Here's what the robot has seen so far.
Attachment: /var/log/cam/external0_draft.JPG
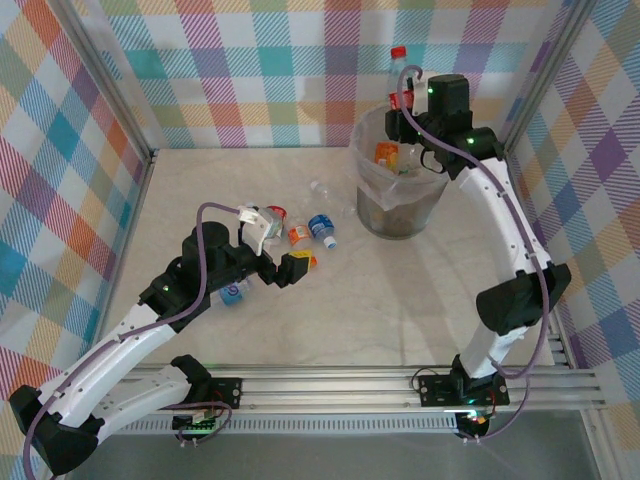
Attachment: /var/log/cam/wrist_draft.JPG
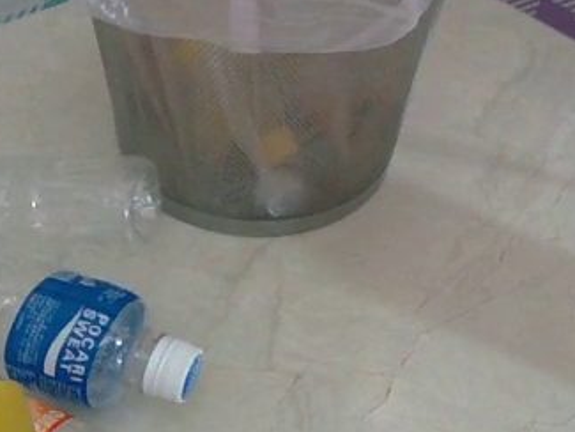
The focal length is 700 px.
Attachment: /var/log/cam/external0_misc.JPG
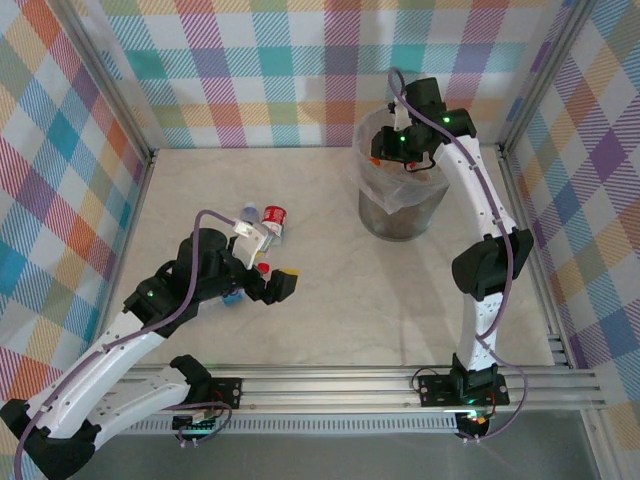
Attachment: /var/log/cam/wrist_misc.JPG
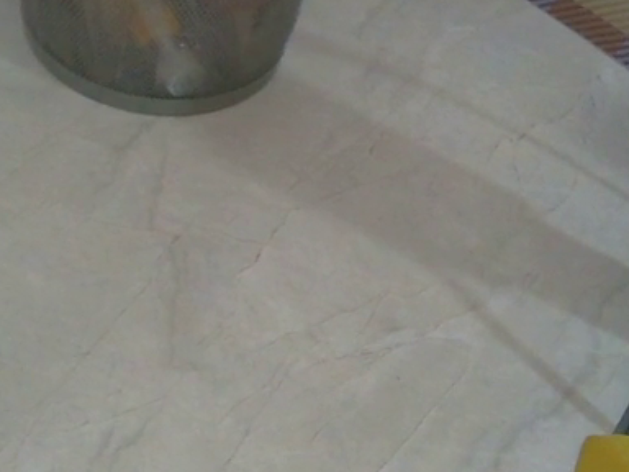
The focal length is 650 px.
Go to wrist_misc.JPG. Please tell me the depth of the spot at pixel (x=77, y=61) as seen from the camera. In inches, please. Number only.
16.8

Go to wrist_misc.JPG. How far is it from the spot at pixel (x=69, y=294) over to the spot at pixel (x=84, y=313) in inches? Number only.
0.6

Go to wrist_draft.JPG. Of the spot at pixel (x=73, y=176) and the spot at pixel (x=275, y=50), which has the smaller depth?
spot at pixel (x=275, y=50)

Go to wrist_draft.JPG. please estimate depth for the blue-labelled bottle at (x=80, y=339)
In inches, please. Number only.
14.4

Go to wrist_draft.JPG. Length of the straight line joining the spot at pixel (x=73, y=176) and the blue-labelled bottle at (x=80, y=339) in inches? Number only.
4.5

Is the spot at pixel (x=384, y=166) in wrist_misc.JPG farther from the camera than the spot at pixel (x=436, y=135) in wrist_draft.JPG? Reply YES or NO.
NO

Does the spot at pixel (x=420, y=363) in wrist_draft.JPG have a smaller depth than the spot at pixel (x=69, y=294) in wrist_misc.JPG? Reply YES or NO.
NO

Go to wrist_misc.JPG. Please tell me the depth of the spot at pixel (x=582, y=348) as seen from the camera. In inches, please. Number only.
18.0

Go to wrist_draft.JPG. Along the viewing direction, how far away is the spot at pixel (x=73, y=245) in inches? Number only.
18.8

